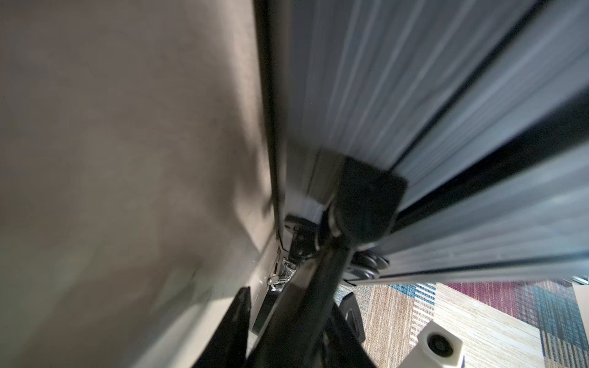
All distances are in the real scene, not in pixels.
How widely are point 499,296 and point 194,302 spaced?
95.1 centimetres

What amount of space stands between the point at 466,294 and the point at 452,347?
0.621 metres

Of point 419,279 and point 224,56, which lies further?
point 419,279

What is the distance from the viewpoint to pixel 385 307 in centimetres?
65.2

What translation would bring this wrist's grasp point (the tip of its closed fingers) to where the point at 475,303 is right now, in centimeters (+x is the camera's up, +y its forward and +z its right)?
(-30.8, 53.7, 58.5)

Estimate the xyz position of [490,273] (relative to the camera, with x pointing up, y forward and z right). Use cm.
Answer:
(-3.0, 6.9, 6.9)

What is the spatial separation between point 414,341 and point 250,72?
2.742 ft

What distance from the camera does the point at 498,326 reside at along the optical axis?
0.605 metres

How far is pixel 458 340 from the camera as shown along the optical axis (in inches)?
8.15

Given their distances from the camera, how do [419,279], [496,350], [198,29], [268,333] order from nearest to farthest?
[198,29] < [268,333] < [419,279] < [496,350]

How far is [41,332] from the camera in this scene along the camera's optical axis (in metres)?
0.029

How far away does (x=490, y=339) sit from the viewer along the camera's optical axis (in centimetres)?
59.1

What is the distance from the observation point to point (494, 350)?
22.78 inches

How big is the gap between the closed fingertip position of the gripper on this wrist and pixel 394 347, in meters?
0.732

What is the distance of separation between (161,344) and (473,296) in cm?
90.3

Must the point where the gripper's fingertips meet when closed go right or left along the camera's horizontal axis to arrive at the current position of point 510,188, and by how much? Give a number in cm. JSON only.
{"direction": "right", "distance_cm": 4.4}

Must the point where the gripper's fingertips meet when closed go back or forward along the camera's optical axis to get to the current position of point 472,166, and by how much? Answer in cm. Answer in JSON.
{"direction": "back", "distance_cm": 5.0}

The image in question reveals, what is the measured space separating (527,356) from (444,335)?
69.2 centimetres

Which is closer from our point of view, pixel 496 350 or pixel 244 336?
pixel 244 336

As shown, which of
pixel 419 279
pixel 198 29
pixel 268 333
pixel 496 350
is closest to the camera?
pixel 198 29

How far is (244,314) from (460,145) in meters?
0.080

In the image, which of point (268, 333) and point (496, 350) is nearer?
point (268, 333)

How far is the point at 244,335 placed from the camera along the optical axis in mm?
72

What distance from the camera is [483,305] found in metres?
0.630

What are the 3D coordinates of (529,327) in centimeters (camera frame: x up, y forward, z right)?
(-40.7, 60.4, 71.6)

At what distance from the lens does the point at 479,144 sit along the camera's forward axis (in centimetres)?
3.9

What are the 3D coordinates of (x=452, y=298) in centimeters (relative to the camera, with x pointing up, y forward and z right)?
(-35.0, 64.0, 52.2)
